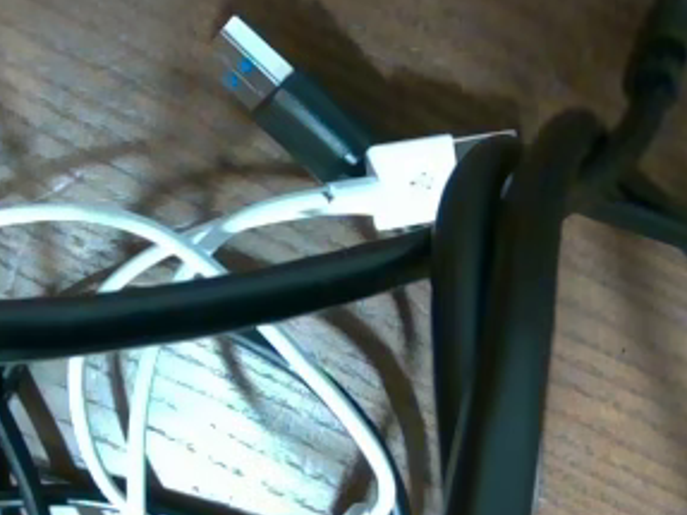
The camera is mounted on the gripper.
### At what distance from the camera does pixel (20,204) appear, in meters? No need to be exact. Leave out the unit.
0.14

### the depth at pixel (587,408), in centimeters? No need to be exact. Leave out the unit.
15

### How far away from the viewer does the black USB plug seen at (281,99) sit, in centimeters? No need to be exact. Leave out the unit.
13

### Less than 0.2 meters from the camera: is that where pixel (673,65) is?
yes

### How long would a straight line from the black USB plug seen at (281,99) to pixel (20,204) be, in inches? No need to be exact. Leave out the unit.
2

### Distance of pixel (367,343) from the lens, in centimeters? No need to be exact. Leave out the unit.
15

